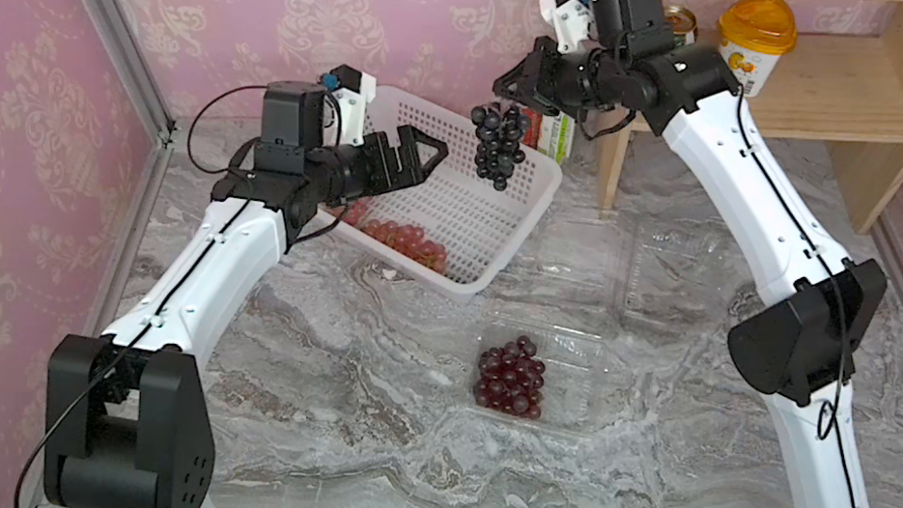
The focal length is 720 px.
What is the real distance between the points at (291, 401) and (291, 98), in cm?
43.9
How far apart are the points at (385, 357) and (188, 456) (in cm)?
49.0
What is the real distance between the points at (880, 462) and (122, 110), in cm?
118.5
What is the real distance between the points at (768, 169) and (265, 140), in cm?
45.3
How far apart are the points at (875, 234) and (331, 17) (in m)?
0.904
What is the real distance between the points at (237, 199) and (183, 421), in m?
0.212
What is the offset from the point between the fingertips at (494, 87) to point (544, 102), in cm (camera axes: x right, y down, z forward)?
4.9, 2.8, -8.3
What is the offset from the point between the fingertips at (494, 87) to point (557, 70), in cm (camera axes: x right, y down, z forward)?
6.2, -0.4, -9.1
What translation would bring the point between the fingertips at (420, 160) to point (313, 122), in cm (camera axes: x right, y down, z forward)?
-9.4, -3.1, -16.6
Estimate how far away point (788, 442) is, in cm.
64.0
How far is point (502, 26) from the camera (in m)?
1.111
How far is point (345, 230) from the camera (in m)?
0.959
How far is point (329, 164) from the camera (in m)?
0.740
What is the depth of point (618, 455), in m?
0.876
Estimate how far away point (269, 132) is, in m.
0.680
